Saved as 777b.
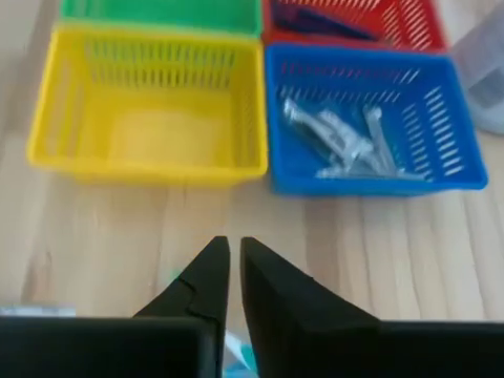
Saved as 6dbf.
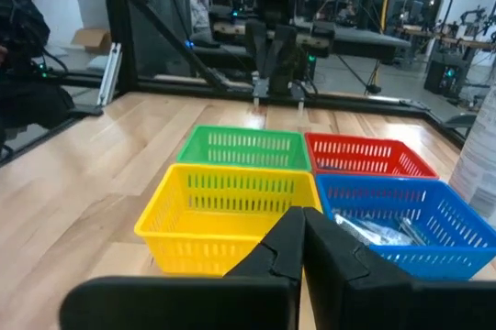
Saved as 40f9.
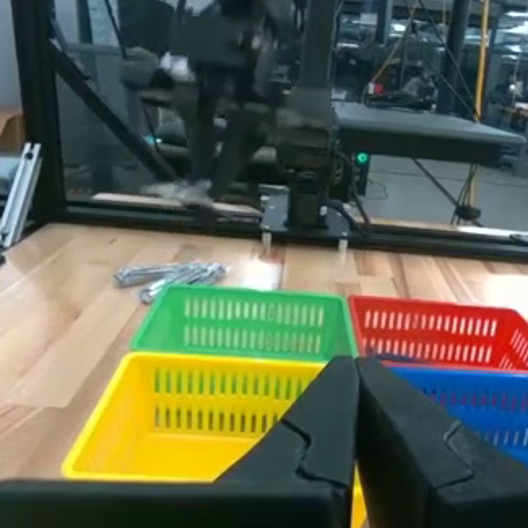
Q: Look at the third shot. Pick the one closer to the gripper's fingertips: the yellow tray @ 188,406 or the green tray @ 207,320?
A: the yellow tray
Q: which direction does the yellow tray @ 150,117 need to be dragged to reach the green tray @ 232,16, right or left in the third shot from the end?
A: right
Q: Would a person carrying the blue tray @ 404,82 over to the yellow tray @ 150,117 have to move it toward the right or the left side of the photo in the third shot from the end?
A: left
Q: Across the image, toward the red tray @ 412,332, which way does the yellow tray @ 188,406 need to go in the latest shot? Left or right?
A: right
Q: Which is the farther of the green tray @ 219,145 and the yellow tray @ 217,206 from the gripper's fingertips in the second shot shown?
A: the green tray
